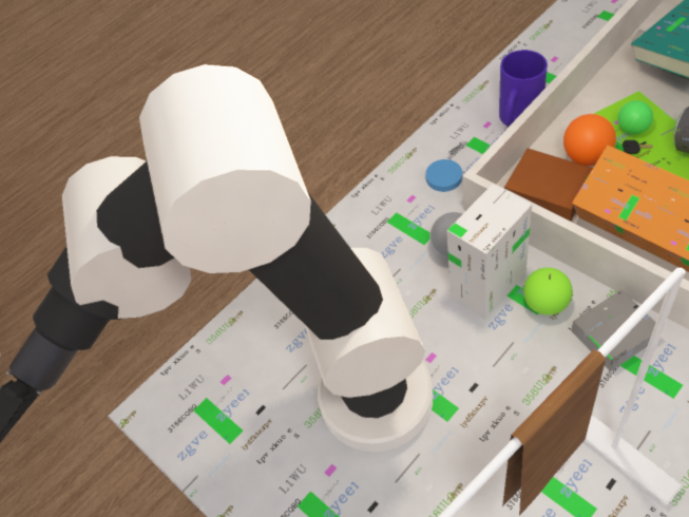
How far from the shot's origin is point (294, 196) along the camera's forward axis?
537 millimetres

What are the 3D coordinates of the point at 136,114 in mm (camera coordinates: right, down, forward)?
(-691, -479, 2501)

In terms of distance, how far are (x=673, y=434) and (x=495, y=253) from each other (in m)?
0.295

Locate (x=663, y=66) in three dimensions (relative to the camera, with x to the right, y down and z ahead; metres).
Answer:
(0.486, -0.292, 1.128)

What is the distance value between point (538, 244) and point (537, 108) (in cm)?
21.6

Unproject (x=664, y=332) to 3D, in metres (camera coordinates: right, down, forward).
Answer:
(0.408, 0.095, 0.949)

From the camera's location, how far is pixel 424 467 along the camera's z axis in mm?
892

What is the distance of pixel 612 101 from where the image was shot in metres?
1.193

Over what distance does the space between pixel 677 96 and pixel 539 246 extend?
1.244ft

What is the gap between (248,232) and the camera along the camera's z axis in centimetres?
55.1

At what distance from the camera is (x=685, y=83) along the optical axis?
119.3 centimetres

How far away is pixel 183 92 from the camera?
0.554m

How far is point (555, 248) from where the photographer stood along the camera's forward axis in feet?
3.348

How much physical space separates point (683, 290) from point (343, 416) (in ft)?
1.441

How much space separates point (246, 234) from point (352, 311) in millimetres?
190

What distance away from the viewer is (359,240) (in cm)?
110.6

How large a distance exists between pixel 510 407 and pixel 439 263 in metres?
0.236

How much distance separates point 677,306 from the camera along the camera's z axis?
0.929 m
